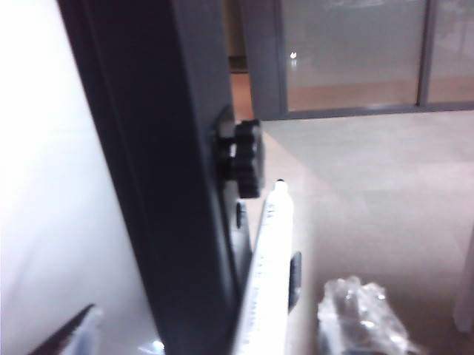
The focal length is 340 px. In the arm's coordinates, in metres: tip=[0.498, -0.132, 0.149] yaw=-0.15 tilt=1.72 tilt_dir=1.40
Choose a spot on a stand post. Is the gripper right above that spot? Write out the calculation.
Stand post: pixel (171, 185)
Spot straight below the gripper: (209, 307)
Gap right in the picture ≈ -0.006 m
Gap up in the picture ≈ 0.006 m
Picture right, in the arm's axes = (cos(yaw), sin(yaw)) = (cos(-0.15), sin(-0.15)) = (0.989, -0.149)
Picture up, in the arm's axes = (-sin(yaw), cos(yaw)) = (0.149, 0.989)
Move = gap right × picture right + gap up × picture up = -0.006 × (0.989, -0.149) + 0.006 × (0.149, 0.989) = (-0.005, 0.007) m
Target = tip + move = (0.498, -0.132) + (-0.005, 0.007) = (0.493, -0.125) m
Distance to move = √((-0.005)² + 0.007²) = 0.009 m
Lined up (within 0.02 m)? 0.009 < 0.02, so yes
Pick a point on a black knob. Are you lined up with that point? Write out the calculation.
Black knob: pixel (241, 157)
Spot straight below the gripper: (209, 307)
Gap right in the picture ≈ 0.013 m
Gap up in the picture ≈ 0.012 m
Picture right, in the arm's axes = (cos(yaw), sin(yaw)) = (cos(-0.15), sin(-0.15)) = (0.989, -0.149)
Picture up, in the arm's axes = (-sin(yaw), cos(yaw)) = (0.149, 0.989)
Move = gap right × picture right + gap up × picture up = 0.013 × (0.989, -0.149) + 0.012 × (0.149, 0.989) = (0.015, 0.010) m
Target = tip + move = (0.498, -0.132) + (0.015, 0.010) = (0.513, -0.122) m
Distance to move = √(0.015² + 0.010²) = 0.018 m
Lined up (within 0.02 m)? 0.018 < 0.02, so yes
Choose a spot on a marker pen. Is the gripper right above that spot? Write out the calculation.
Marker pen: pixel (268, 266)
Spot straight below the gripper: (209, 307)
Gap right in the picture ≈ 0.018 m
Gap up in the picture ≈ 0.023 m
Picture right, in the arm's axes = (cos(yaw), sin(yaw)) = (cos(-0.15), sin(-0.15)) = (0.989, -0.149)
Picture up, in the arm's axes = (-sin(yaw), cos(yaw)) = (0.149, 0.989)
Move = gap right × picture right + gap up × picture up = 0.018 × (0.989, -0.149) + 0.023 × (0.149, 0.989) = (0.021, 0.020) m
Target = tip + move = (0.498, -0.132) + (0.021, 0.020) = (0.519, -0.112) m
Distance to move = √(0.021² + 0.020²) = 0.029 m
Lined up (within 0.02 m)? 0.029 ≥ 0.02, so no
